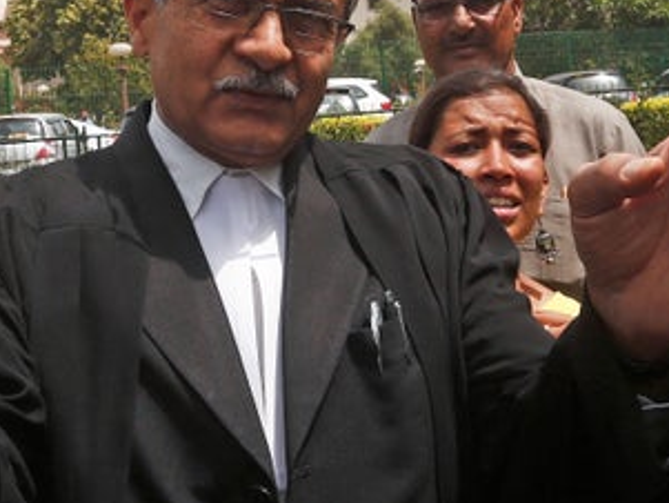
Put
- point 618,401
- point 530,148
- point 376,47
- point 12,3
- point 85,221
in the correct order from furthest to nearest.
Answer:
point 12,3
point 376,47
point 530,148
point 85,221
point 618,401

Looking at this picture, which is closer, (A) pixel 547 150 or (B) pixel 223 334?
(B) pixel 223 334

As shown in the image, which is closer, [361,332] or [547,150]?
[361,332]

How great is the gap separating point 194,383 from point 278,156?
464 millimetres

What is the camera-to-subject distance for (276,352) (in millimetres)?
1997

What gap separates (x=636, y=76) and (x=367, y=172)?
30.5 m

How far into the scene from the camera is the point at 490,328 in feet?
6.83

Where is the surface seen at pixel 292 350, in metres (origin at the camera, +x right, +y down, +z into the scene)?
(-0.06, 0.14, 1.96)

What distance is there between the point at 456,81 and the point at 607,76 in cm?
2438

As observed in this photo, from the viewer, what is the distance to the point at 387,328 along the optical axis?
200 cm

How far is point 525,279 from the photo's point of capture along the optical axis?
3322mm

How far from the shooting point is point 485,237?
2259 mm

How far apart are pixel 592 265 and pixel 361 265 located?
0.45 meters

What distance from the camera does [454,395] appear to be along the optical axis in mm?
2034

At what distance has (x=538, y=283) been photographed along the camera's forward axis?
3438mm

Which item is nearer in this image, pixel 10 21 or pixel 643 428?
pixel 643 428

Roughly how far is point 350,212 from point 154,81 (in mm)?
414

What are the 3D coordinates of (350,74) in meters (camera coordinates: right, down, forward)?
(0.39, -4.58, 34.74)

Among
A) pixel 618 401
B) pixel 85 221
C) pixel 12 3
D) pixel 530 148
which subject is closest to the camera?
pixel 618 401

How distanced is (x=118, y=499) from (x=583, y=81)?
2584 cm

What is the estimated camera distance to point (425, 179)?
2299 millimetres

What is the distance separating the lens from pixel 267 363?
1993 millimetres

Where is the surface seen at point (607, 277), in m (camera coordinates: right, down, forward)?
(0.34, 0.03, 1.73)
